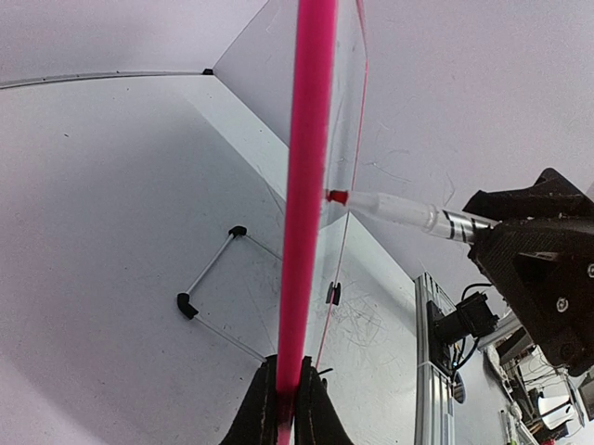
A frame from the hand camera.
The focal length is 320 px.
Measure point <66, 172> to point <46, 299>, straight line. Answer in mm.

Roughly 139 millimeters in a straight line.

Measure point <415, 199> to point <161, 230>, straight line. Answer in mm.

Roughly 572 millimeters in a straight line.

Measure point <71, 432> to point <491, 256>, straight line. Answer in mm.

Roughly 251 millimeters in a straight line.

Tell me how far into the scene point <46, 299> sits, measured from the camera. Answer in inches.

The camera is 7.2 inches from point <46, 299>.

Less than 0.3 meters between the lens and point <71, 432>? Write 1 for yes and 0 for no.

1

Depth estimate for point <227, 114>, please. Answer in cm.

About 60.2 centimeters from the camera.

